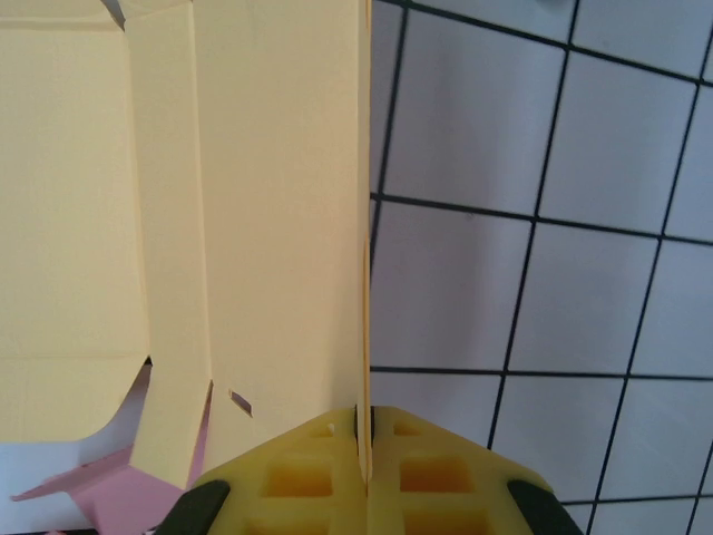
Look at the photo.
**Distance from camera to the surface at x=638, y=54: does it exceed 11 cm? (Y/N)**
Y.

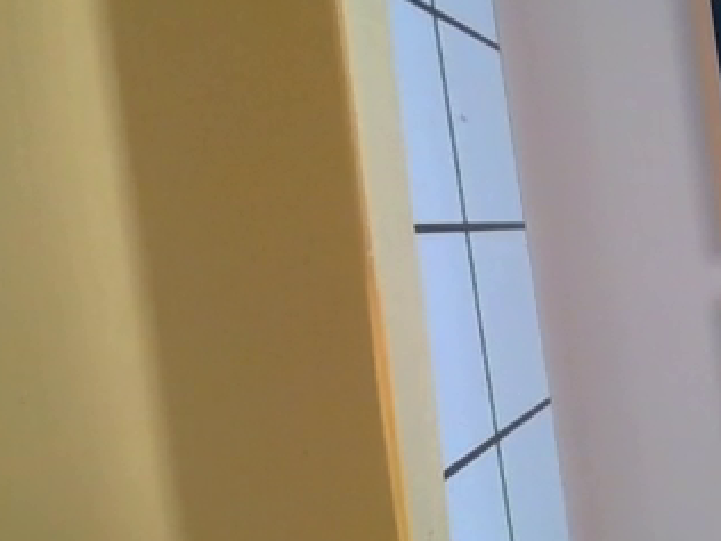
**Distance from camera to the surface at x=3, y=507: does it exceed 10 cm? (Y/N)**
Y.

